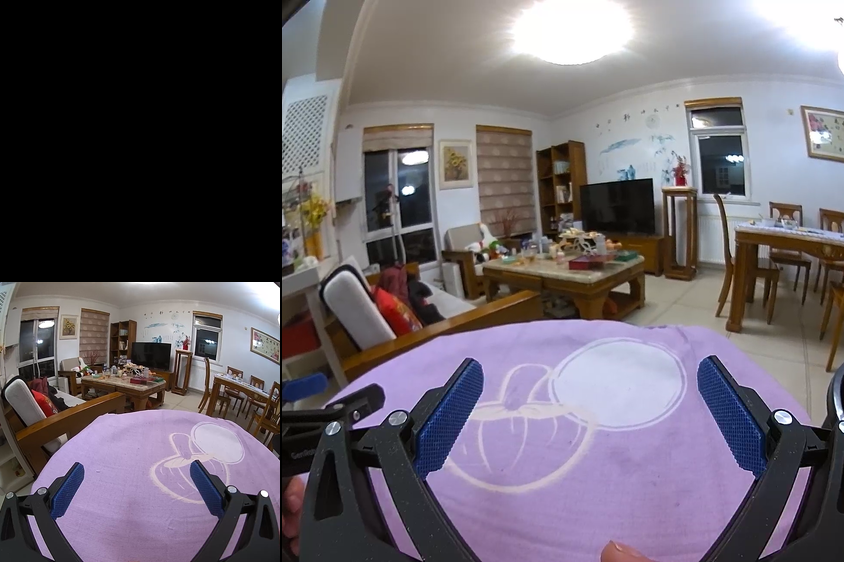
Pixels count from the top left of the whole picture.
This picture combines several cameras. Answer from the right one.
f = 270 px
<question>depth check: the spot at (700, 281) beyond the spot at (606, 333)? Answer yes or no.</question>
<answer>Yes.</answer>
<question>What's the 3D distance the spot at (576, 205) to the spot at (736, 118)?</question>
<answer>~2.65 metres.</answer>
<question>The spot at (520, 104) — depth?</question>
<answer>~3.53 metres.</answer>
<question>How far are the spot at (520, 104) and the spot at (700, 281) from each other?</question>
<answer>~3.69 metres.</answer>
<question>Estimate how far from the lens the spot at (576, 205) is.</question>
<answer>~3.94 metres.</answer>
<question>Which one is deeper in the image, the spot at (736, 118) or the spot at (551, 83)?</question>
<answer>The spot at (551, 83).</answer>
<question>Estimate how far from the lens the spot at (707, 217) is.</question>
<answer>~2.94 metres.</answer>
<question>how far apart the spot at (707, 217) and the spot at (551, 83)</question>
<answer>~2.75 metres.</answer>
